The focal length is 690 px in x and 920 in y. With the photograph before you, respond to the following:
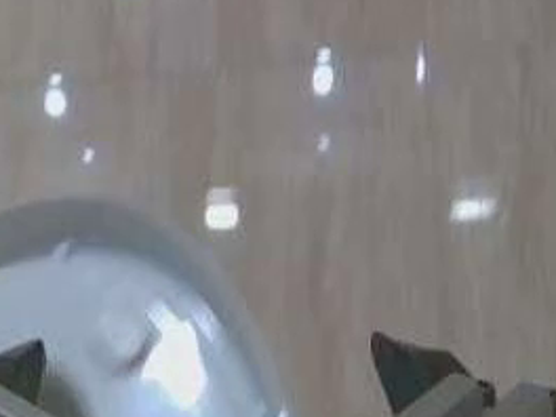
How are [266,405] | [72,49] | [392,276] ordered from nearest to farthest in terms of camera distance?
[266,405] < [392,276] < [72,49]

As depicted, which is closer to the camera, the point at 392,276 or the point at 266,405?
the point at 266,405

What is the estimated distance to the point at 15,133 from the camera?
0.763 meters

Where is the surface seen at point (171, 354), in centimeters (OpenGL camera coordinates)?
(-6.1, -6.2, -38.8)

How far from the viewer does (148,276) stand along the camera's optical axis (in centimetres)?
43.2

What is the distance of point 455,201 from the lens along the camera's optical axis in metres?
0.679

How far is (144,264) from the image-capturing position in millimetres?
443

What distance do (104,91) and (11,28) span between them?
0.150 metres

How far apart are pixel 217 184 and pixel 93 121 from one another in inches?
6.34

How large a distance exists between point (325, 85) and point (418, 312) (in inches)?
8.05

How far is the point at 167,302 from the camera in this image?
415 mm

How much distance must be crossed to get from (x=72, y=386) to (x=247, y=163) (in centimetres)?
36.3

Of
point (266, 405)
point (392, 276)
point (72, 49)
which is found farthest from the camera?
point (72, 49)

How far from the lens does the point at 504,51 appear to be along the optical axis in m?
0.715

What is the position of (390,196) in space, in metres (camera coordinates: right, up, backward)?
(0.108, 0.010, -0.691)

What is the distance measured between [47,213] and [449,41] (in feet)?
1.458

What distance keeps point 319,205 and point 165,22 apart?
0.251 m

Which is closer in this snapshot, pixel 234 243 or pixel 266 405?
pixel 266 405

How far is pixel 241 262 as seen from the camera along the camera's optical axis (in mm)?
692

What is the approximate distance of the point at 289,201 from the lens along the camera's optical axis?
70.4 centimetres

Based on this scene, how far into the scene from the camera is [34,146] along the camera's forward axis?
0.755 meters

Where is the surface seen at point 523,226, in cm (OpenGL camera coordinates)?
(22.2, -1.1, -66.1)

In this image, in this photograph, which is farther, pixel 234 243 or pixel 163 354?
pixel 234 243
